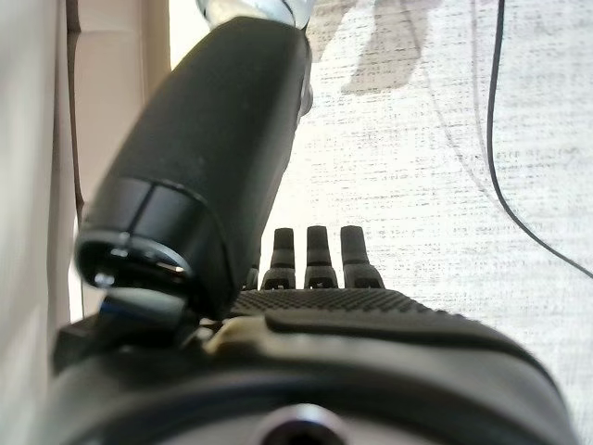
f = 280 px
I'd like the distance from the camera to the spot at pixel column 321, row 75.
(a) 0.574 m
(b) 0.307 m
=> (a) 0.574 m
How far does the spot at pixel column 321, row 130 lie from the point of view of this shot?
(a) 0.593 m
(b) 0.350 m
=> (a) 0.593 m
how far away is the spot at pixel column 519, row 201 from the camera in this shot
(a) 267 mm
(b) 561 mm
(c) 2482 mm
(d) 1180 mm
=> (b) 561 mm
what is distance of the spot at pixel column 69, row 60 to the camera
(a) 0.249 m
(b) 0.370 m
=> (b) 0.370 m
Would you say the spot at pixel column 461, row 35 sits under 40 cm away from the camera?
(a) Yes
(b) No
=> (b) No
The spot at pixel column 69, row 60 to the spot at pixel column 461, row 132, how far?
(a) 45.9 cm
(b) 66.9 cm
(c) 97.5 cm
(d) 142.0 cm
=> (b) 66.9 cm
